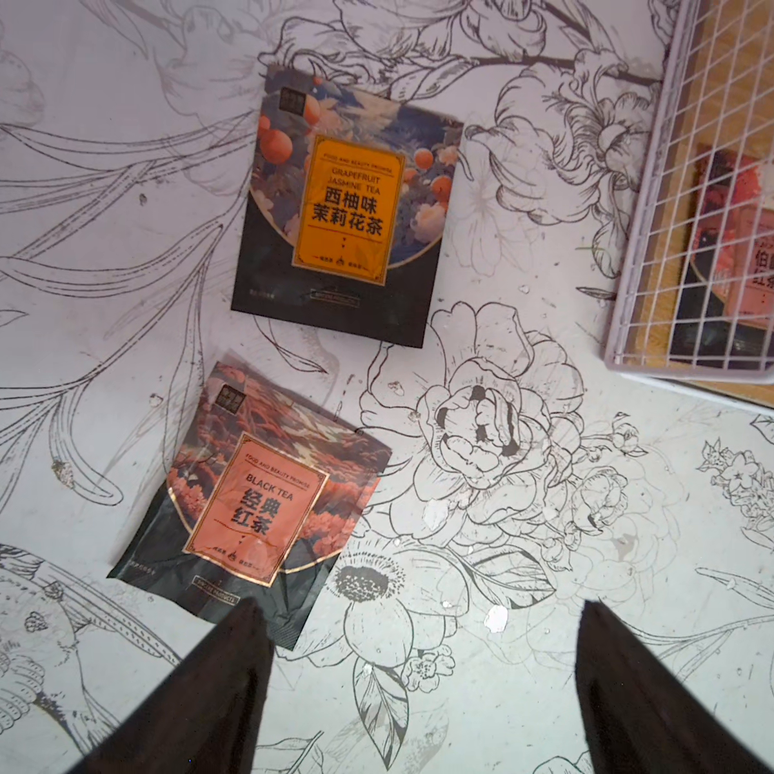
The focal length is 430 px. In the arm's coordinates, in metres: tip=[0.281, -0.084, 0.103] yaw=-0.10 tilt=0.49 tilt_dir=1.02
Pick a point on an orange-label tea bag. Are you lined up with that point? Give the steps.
Orange-label tea bag: at (266, 493)
Spot straight below the gripper: (377, 495)
Error right in the picture ≈ -0.044 m
Error up in the picture ≈ 0.006 m
Picture right, in the arm's axes = (cos(yaw), sin(yaw)) = (cos(-0.10), sin(-0.10)) = (0.995, -0.100)
Picture up, in the arm's axes = (-sin(yaw), cos(yaw)) = (0.100, 0.995)
Move = error right × picture right + error up × picture up = -0.044 × (0.995, -0.100) + 0.006 × (0.100, 0.995) = (-0.043, 0.010) m
Goal = tip + move = (0.281, -0.084) + (-0.043, 0.010) = (0.238, -0.074) m
Length of the move = √((-0.043)² + 0.010²) = 0.044 m
Lined up (within 0.02 m)? 0.044 ≥ 0.02, so no
